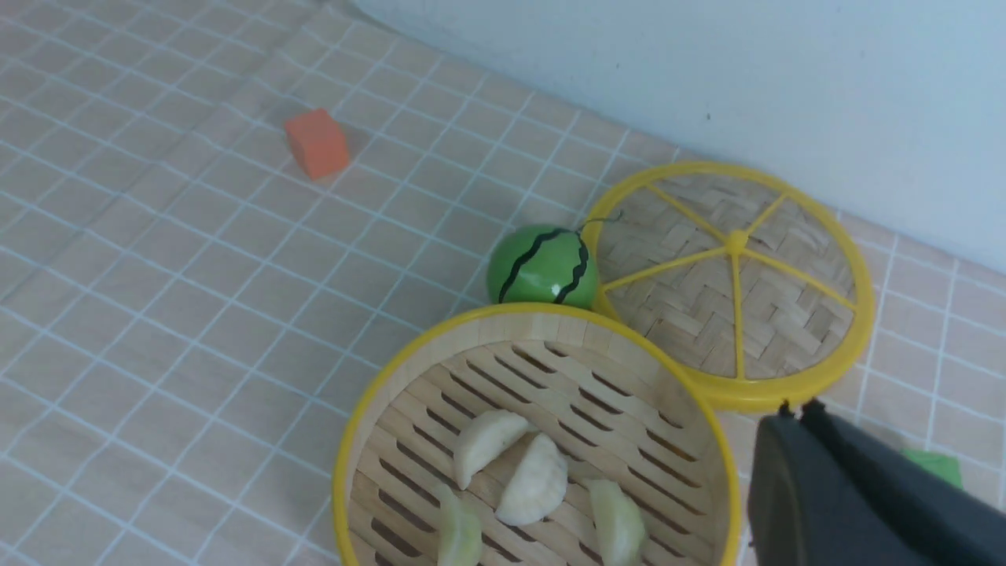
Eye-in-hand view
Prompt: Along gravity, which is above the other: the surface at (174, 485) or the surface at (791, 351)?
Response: the surface at (791, 351)

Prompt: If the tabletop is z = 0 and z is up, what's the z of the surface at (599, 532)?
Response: 0.036 m

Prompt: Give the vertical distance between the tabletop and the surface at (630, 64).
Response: 0.061 m

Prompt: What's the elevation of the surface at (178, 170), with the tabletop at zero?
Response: 0.000 m

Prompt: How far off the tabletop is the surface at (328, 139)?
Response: 0.037 m

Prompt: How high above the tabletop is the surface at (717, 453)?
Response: 0.061 m

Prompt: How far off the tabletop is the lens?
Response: 0.447 m

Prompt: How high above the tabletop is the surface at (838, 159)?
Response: 0.041 m

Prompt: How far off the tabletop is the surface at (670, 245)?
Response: 0.031 m

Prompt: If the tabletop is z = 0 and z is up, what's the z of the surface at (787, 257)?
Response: 0.030 m

